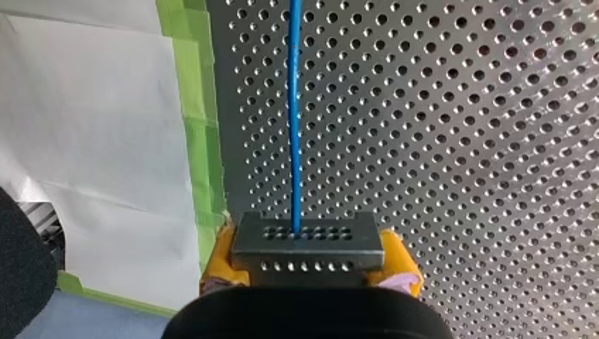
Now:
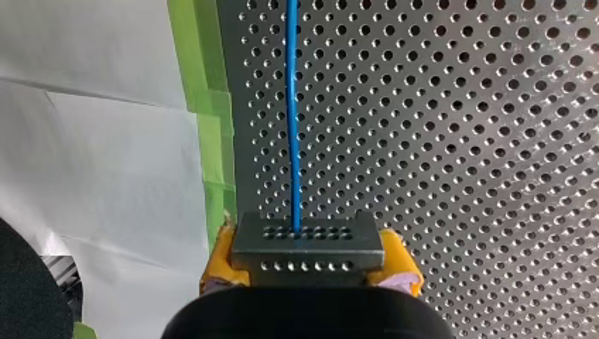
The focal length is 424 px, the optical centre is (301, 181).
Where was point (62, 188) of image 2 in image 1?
[34, 128]
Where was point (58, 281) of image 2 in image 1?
[39, 229]
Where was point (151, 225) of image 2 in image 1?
[131, 167]
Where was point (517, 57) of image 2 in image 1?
out of view
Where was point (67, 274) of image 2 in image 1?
[47, 222]
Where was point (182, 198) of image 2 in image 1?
[162, 136]
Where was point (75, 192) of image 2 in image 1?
[48, 133]
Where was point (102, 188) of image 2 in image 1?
[76, 127]
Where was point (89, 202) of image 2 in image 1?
[64, 144]
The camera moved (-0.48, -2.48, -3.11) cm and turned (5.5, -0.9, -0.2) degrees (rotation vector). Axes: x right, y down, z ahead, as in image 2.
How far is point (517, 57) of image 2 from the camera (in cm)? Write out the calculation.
In image 1: out of view, so can't triangulate
Depth: about 33.5 cm
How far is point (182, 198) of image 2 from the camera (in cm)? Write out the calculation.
In image 1: (162, 136)
Lens distortion: small
Without the rotation = (162, 136) rotated by (-5.5, 0.9, 0.2) degrees = (170, 177)
Shift in y = 177 - 198 = -21 px
Pixels from centre = 177 - 181 = -4 px
Depth = (focal length * move down - pixels from centre * move ahead) / shift = (424 * (-2.48) - (-4) * (-3.11)) / (-21) = (-1051.52 - 12.44) / (-21) = -1063.96 / (-21) = 50.7 cm
